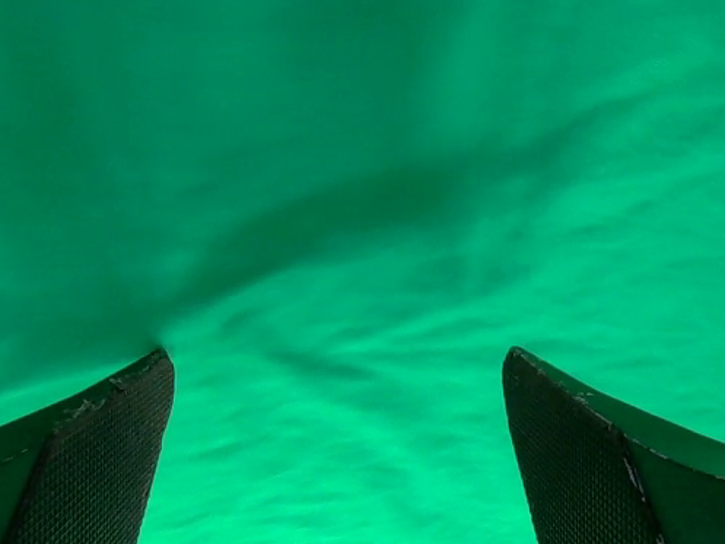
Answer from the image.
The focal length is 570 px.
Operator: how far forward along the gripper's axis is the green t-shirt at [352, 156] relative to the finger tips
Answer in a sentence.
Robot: Counting only the direction the gripper points, the green t-shirt at [352, 156] is ahead of the jaw tips by 2.6 cm.
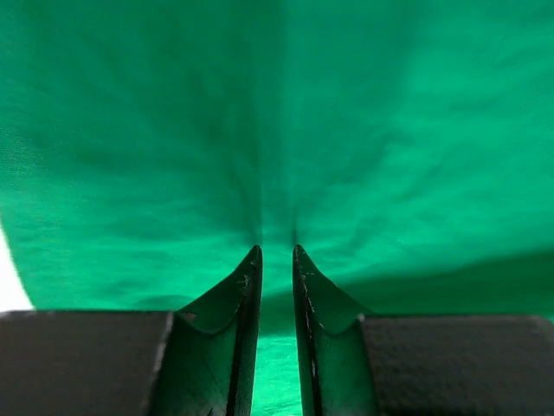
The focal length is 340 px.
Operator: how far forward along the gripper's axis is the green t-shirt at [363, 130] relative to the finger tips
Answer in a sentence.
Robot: Counting only the direction the gripper points, the green t-shirt at [363, 130] is ahead of the jaw tips by 0.9 cm.
